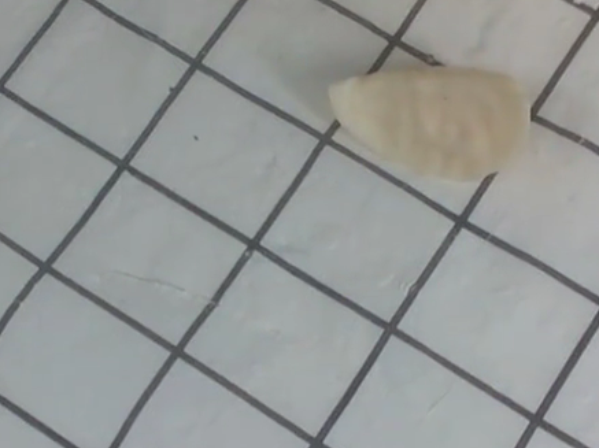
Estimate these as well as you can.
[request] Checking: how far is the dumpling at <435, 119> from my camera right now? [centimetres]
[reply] Approximately 35.8 centimetres
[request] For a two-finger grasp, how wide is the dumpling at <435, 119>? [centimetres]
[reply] Approximately 3.2 centimetres
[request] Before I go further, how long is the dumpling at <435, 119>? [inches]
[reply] Approximately 2.2 inches
